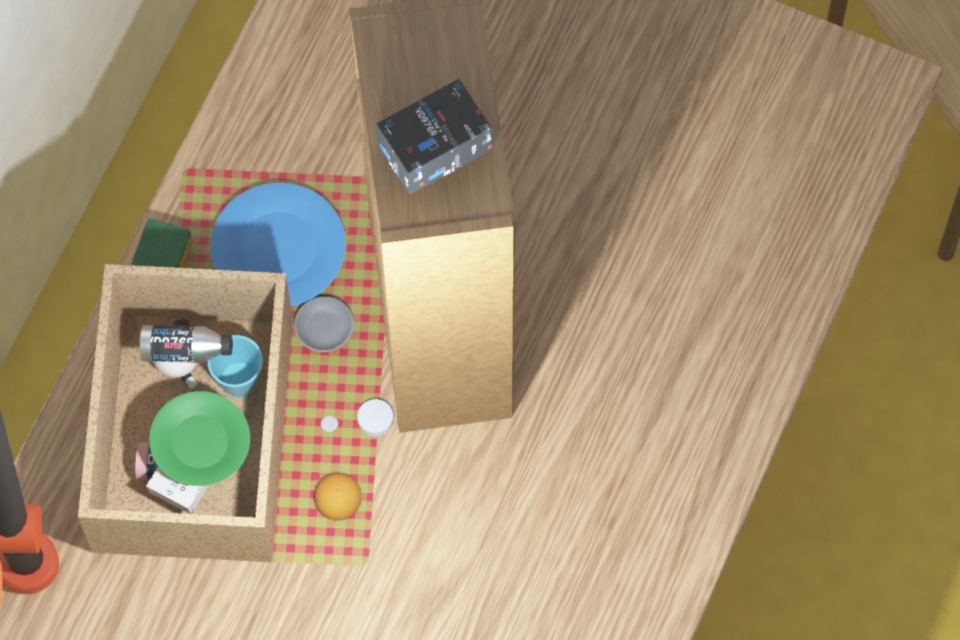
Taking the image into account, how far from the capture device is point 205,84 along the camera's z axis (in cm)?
569.3

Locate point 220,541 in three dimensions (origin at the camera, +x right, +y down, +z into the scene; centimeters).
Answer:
(-36.7, 31.3, 467.0)

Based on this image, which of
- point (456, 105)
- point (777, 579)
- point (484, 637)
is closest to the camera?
point (456, 105)

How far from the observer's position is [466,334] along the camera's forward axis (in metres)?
4.482

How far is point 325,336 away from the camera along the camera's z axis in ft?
15.985

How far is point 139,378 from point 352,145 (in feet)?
1.589

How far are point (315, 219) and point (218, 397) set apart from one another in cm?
35.5

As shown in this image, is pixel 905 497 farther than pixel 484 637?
Yes

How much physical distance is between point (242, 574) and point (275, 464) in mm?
168

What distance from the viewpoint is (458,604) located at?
4729mm

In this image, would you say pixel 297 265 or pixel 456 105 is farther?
pixel 297 265

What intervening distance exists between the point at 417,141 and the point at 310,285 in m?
0.813

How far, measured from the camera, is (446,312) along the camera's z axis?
439.5cm

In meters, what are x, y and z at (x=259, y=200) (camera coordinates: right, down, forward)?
(-0.330, -0.179, 4.943)

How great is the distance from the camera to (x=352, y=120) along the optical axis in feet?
16.408

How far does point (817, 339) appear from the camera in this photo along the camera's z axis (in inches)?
191.73

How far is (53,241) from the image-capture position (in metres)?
5.511
